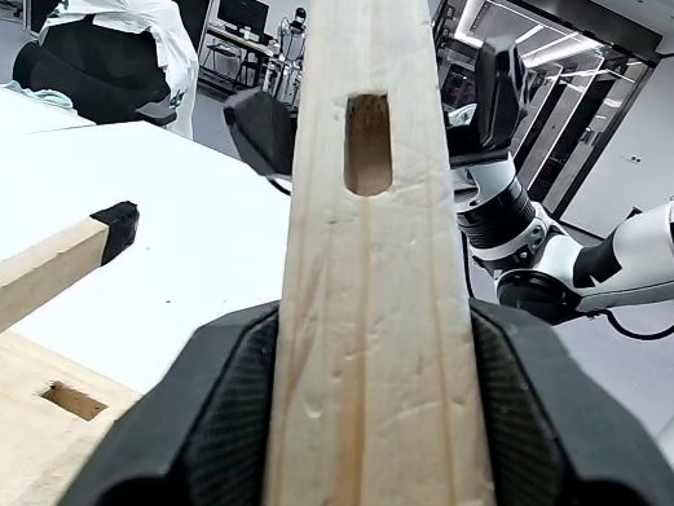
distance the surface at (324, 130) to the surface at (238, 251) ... 429 mm
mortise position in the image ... (369, 143)
